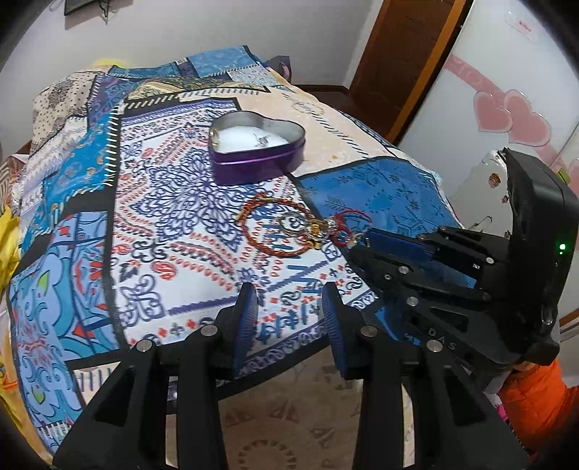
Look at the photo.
1. For this image, determine the depth of the spot at column 289, row 181.
20.3 cm
2. For this image, determine the depth of the spot at column 336, row 238.
17.6 cm
3. For this image, determine the depth of the spot at column 398, row 205.
20.3 cm
4. For this image, determine the depth of the spot at column 364, row 342.
6.8 cm
5. For this image, determine the depth of the spot at column 358, row 359.
6.2 cm
6. For this image, determine the depth of the spot at column 237, row 342.
7.7 cm
